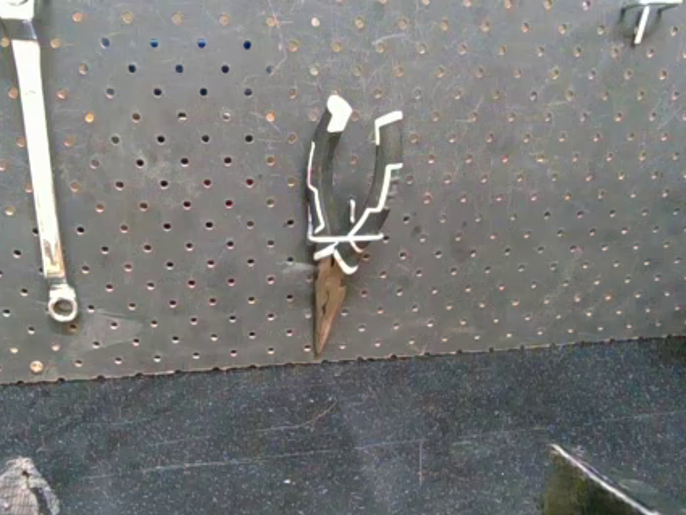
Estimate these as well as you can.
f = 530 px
Lining my fingers up with the wrench near <36, 154> takes a sideways move of 149 mm left.
The gripper's vertical error to the wrench near <36, 154>, expressed in its own frame, is 13 mm up.
The approach-axis offset between the TCP and the wrench near <36, 154> is 217 mm.
